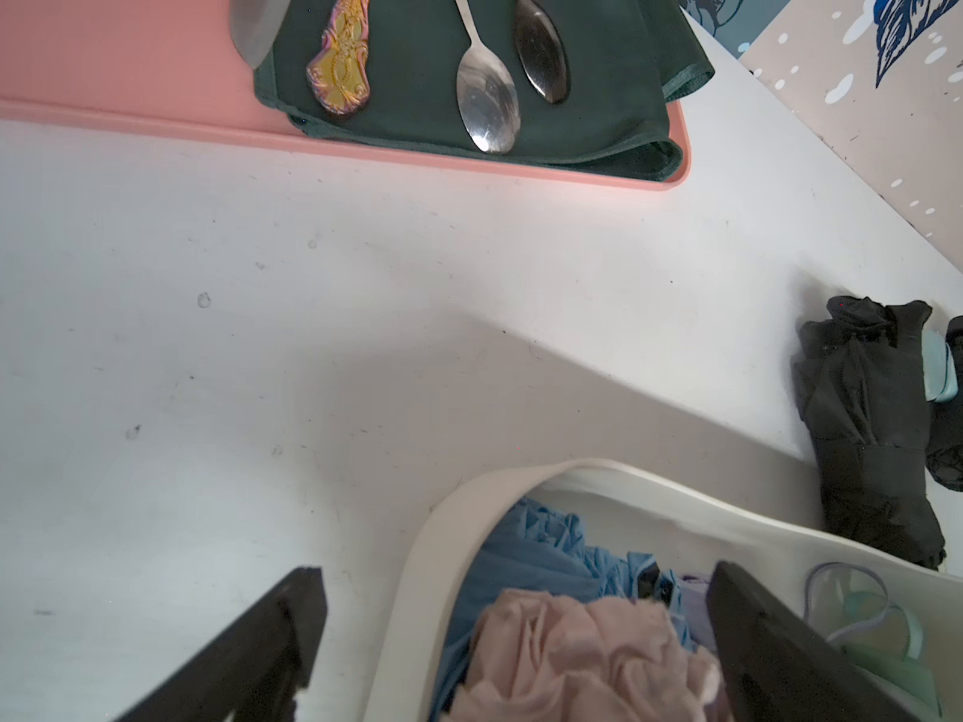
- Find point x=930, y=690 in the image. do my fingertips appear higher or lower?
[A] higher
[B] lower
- A
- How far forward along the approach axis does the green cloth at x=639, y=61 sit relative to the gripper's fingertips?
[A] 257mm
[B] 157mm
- A
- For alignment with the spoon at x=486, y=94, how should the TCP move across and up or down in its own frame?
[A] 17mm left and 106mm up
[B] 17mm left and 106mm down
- A
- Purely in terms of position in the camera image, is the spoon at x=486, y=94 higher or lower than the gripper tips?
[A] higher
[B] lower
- A
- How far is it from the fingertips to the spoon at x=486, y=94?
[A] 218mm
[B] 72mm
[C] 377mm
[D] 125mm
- A
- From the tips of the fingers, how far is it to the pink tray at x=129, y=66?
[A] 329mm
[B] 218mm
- B
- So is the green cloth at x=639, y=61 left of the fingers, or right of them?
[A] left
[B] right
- B
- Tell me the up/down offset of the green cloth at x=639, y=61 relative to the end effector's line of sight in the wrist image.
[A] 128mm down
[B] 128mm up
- B
